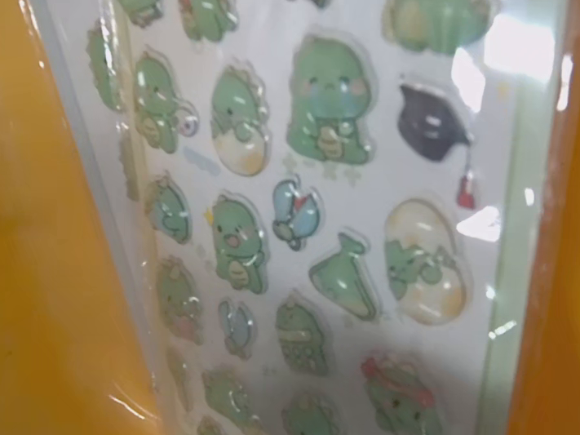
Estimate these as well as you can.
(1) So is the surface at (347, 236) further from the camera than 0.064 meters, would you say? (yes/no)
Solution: Yes.
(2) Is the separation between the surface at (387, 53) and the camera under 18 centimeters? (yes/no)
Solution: Yes.
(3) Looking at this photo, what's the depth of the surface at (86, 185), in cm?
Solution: 16.9 centimeters.
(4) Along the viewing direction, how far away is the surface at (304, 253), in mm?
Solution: 105 millimeters.
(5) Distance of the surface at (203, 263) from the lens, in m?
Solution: 0.128 meters.
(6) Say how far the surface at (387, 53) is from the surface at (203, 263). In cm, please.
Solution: 6.6 centimeters.
